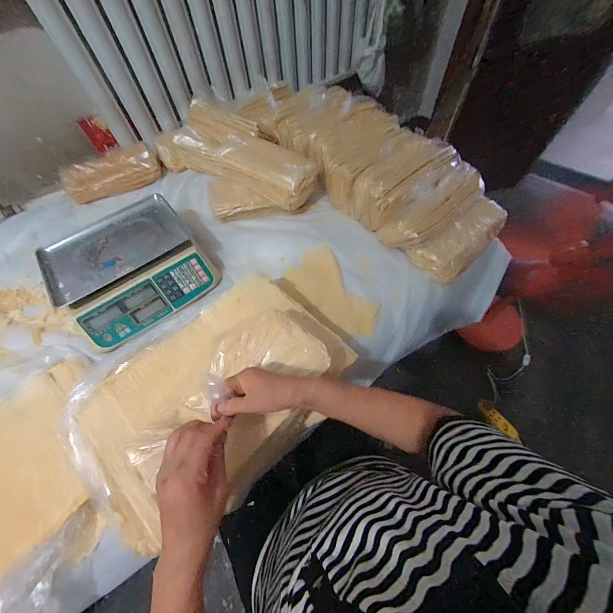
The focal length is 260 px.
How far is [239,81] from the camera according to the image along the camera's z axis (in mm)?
1071

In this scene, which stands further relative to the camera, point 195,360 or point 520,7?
point 520,7

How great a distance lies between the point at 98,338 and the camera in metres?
0.597

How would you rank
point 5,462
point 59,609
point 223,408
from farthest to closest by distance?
point 5,462 > point 59,609 > point 223,408

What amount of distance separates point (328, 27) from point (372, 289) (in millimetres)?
1281

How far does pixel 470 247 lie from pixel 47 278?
1.044 meters

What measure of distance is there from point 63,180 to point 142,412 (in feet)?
2.934

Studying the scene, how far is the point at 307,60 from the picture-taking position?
118.0cm

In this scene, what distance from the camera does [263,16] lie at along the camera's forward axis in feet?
3.178

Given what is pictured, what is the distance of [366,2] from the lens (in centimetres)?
117.0

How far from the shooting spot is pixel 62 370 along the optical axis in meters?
0.599

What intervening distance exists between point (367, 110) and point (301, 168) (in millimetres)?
361

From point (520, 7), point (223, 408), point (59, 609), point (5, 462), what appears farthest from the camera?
point (520, 7)

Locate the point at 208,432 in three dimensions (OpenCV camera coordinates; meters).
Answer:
(-0.112, 0.143, 0.300)

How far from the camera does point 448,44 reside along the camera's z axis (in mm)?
1592

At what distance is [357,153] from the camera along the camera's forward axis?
0.780 meters

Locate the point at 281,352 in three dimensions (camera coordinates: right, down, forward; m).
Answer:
(-0.041, 0.076, 0.430)

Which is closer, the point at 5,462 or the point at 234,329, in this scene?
the point at 234,329

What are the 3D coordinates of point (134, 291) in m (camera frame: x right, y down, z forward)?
(-0.409, -0.036, 0.627)

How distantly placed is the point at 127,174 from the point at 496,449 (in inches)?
48.18

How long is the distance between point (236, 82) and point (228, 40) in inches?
4.83

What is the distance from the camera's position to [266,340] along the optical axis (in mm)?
433

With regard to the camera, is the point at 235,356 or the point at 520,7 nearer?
the point at 235,356
